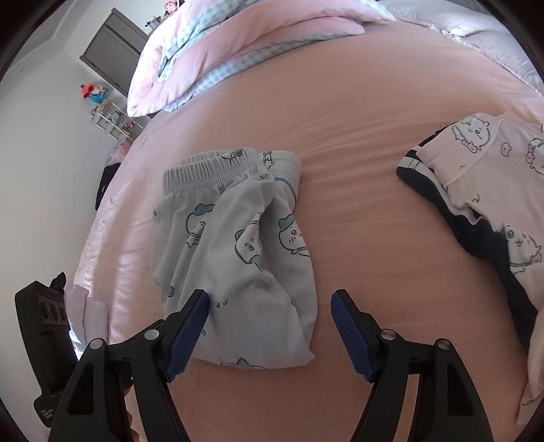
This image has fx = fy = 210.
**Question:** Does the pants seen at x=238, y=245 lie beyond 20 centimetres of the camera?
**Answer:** No

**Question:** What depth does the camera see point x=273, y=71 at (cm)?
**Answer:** Roughly 37.5 centimetres

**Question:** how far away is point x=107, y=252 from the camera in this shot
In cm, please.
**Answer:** Roughly 41.0 centimetres

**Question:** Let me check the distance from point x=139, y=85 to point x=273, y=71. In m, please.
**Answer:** Roughly 0.506 metres

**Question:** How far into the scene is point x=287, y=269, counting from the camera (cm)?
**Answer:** Roughly 13.4 centimetres

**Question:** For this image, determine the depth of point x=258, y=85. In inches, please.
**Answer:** Roughly 14.4 inches

